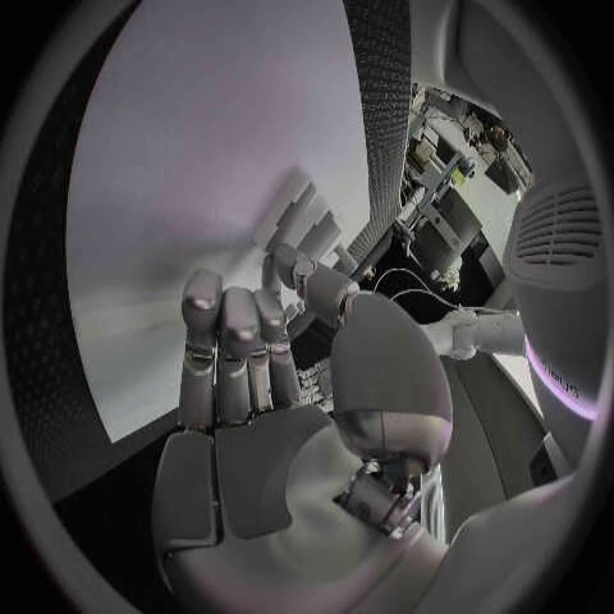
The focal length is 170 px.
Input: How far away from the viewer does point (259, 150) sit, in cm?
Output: 8 cm.
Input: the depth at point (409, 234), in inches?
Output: 39 in.
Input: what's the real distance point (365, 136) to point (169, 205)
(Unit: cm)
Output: 17 cm.
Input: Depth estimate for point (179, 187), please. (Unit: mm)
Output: 60 mm.
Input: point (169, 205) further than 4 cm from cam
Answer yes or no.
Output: Yes.
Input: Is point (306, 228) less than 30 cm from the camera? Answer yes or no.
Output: Yes.
